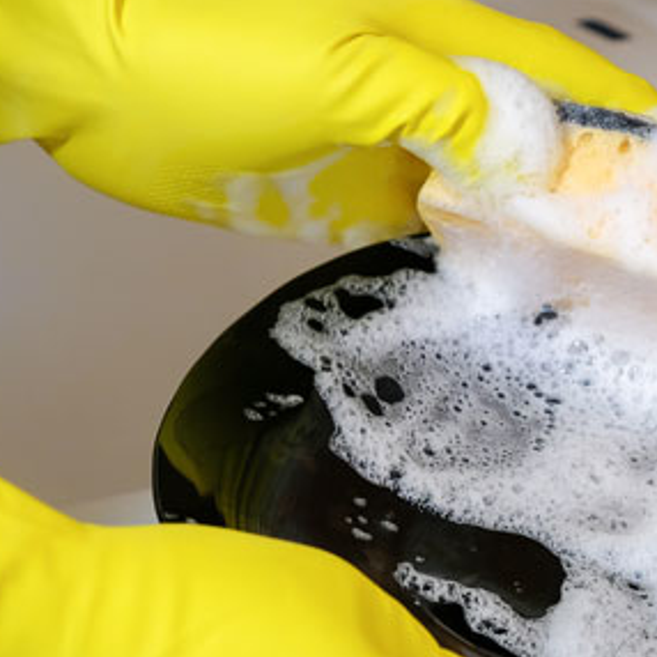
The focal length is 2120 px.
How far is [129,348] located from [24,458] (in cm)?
9

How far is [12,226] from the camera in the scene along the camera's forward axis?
1.18 metres

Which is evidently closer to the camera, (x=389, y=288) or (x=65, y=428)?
(x=389, y=288)

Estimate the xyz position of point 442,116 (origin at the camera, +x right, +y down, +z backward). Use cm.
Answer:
(4, -8, -77)

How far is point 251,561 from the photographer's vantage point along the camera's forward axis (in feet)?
1.87

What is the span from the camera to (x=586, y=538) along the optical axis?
76 centimetres

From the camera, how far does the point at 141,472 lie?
1.14 m

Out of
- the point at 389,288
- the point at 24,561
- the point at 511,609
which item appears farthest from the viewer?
the point at 389,288

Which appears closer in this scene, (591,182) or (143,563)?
(143,563)

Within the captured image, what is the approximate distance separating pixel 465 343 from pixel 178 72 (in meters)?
0.16

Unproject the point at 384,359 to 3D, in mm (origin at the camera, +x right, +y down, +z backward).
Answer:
(22, 12, -837)

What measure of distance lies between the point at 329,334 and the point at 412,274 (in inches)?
2.1

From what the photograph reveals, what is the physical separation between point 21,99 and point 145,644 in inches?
13.2

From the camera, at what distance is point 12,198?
1.18 m

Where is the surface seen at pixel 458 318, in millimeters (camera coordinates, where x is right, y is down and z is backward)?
(52, -4, -850)

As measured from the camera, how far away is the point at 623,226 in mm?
760

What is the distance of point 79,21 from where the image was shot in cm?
81

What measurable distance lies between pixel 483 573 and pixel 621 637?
0.06 metres

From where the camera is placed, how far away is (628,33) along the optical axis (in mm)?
1249

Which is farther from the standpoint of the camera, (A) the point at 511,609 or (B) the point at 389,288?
(B) the point at 389,288

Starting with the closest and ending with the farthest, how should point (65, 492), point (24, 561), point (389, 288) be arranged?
1. point (24, 561)
2. point (389, 288)
3. point (65, 492)

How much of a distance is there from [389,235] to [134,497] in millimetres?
149

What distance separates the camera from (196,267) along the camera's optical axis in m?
1.18
